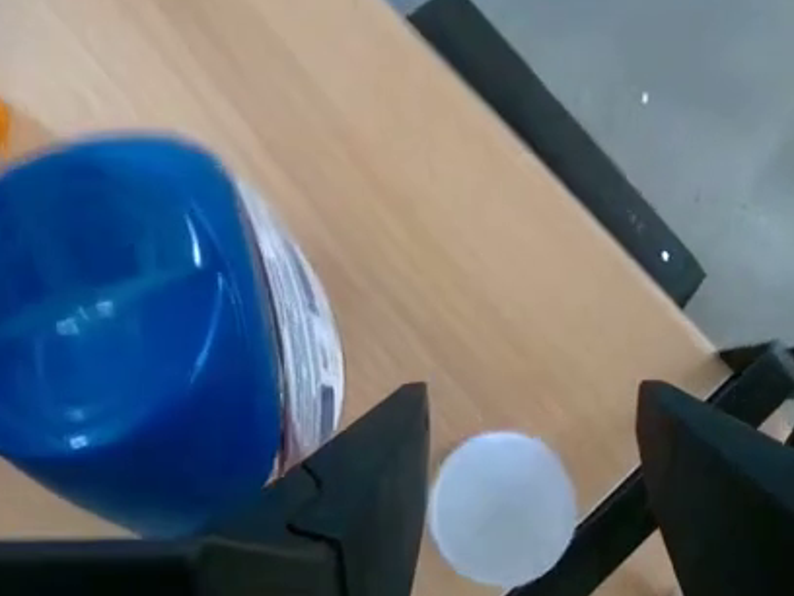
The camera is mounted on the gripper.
Work out how much the end effector should move sideways and vertically to point at the white-capped vial at (501, 503). (in inches)
0.3 inches to the left, 0.6 inches down.
How much should the hand move up or down, in its own frame, to line up with the blue bottle at (111, 328) in inches?
0.9 inches up.
State the lateral offset of the blue bottle at (111, 328) with respect to the gripper tips. (in inches)
2.4 inches to the left.
